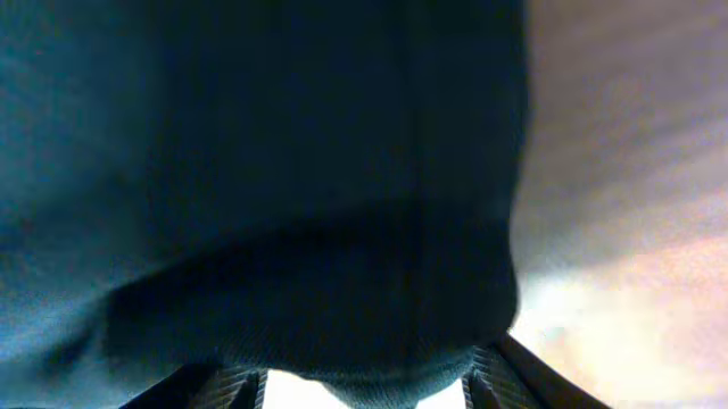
Depth estimate for the black fabric near (262,148), please.
[A] 11 cm [B] 25 cm [C] 7 cm [D] 16 cm
[C] 7 cm
I'm trying to aim at the black fabric near (262,148) — tell me the sideways and up/down shift.
[A] left by 2 cm; down by 5 cm [B] left by 2 cm; up by 5 cm
[B] left by 2 cm; up by 5 cm
